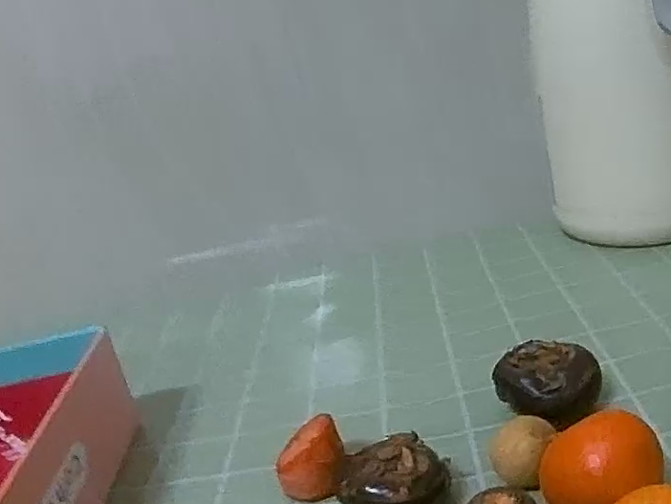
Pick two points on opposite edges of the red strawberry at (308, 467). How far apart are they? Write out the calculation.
Real span: about 3.6 cm
Edges: (300, 501), (321, 415)
Span in the image = sqrt((321 - 300)^2 + (501 - 415)^2) = 89 px
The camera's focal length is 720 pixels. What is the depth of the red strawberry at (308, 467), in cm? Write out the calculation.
Distance from the camera = focal length * real span / span in the image = 720 * 3.6 / 89 = 29.1 cm
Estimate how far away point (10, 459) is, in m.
0.36
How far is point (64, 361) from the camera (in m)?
0.36
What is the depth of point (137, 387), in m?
0.42
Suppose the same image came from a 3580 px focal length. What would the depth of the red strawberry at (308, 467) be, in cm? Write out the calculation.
Distance from the camera = focal length * real span / span in the image = 3580 * 3.6 / 89 = 144.8 cm
